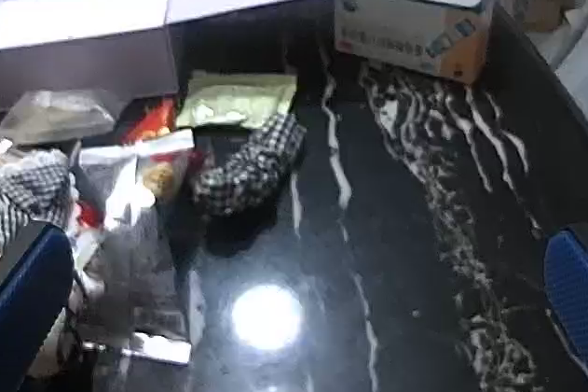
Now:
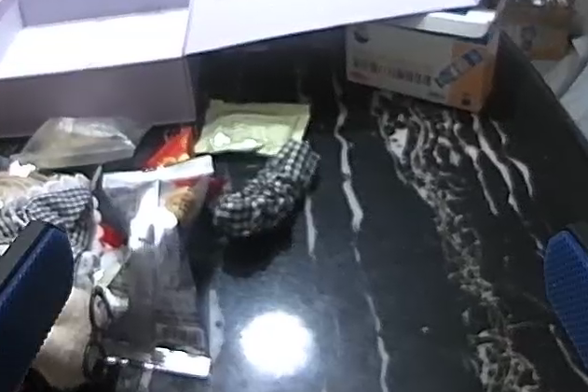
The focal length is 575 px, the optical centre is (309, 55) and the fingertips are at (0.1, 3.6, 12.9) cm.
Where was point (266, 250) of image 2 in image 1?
[250, 228]
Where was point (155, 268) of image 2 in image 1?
[132, 249]
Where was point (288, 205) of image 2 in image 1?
[272, 181]
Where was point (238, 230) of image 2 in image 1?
[219, 207]
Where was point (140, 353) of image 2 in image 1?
[117, 338]
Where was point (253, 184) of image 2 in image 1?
[236, 159]
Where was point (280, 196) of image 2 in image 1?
[265, 172]
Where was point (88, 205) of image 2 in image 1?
[64, 183]
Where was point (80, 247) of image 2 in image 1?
[56, 227]
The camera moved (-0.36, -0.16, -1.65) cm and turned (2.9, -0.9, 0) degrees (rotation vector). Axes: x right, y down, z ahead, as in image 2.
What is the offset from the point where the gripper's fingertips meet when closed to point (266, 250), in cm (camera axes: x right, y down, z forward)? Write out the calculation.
Same point in image 1: (250, 228)
Lens distortion: too large to triangulate
Estimated depth ≈ 32.9 cm
Right of the camera ≈ -2.5 cm
Down from the camera ≈ 11.6 cm
From the fingertips = (right, down, depth) - fingertips = (-2.5, 11.6, 32.9) - (0.1, 3.6, 12.9) = (-2.6, 8.0, 20.0) cm
Would the fingertips close on that exact spot? no
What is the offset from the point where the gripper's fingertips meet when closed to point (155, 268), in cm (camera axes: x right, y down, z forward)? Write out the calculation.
Same point in image 1: (132, 249)
Lens distortion: too large to triangulate
Estimated depth ≈ 26.6 cm
Right of the camera ≈ -7.7 cm
Down from the camera ≈ 10.6 cm
From the fingertips = (right, down, depth) - fingertips = (-7.7, 10.6, 26.6) - (0.1, 3.6, 12.9) = (-7.8, 7.0, 13.7) cm
Would the fingertips close on that exact spot? no
